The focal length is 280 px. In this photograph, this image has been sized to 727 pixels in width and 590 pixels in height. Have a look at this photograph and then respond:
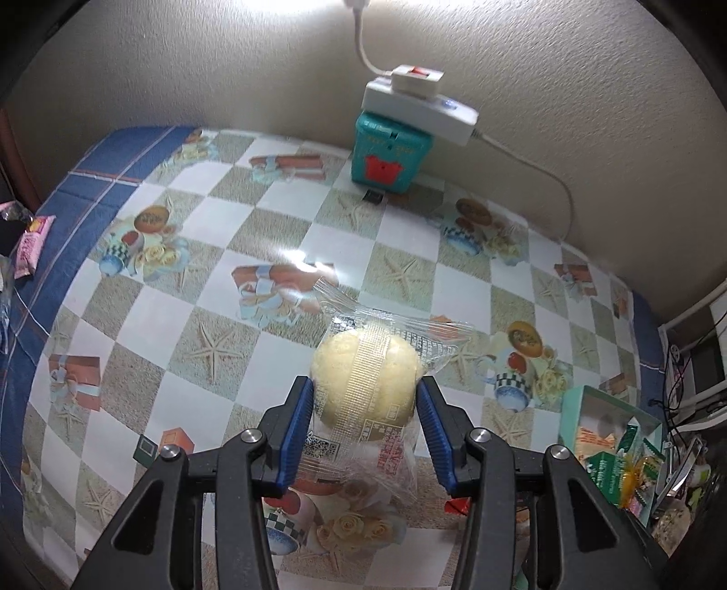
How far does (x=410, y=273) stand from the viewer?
26.9 centimetres

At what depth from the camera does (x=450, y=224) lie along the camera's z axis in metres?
0.32

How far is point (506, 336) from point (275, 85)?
0.42m

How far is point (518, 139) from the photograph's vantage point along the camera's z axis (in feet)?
0.86

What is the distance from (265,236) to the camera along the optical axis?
0.26m

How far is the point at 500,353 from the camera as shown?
0.822 ft

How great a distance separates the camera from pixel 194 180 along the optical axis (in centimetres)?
27.1

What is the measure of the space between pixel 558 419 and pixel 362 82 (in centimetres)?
44.7

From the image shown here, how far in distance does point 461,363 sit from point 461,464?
18.1 cm

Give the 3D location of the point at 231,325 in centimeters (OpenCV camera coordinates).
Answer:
(-10.8, 1.1, 21.3)

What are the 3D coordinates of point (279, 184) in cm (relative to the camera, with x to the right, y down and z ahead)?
(-9.6, -14.7, 29.0)

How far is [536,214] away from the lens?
347mm

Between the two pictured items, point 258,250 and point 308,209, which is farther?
point 308,209

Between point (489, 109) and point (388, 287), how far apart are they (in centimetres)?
25.3

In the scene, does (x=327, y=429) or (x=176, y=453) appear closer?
(x=176, y=453)

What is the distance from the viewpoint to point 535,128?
23.9cm

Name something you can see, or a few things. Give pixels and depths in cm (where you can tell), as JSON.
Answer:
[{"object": "teal box", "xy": [389, 154], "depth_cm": 26.1}, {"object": "pink packet", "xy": [30, 245]}, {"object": "white power strip", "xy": [420, 107], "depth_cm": 21.4}, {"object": "checked tablecloth", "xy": [227, 254], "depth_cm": 23.9}]

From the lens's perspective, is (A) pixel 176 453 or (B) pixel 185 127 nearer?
(A) pixel 176 453
